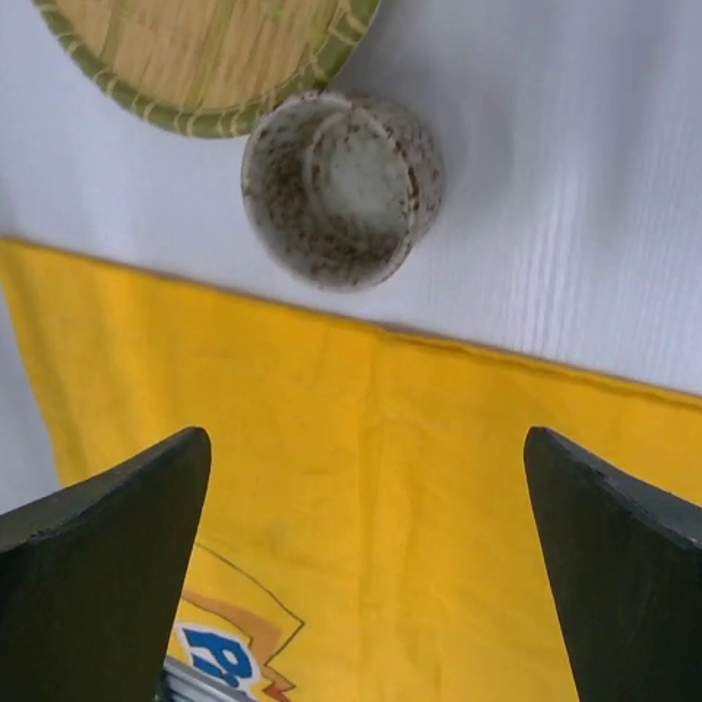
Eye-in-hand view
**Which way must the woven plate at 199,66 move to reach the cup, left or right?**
right

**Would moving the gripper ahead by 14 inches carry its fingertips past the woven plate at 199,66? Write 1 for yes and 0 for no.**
1

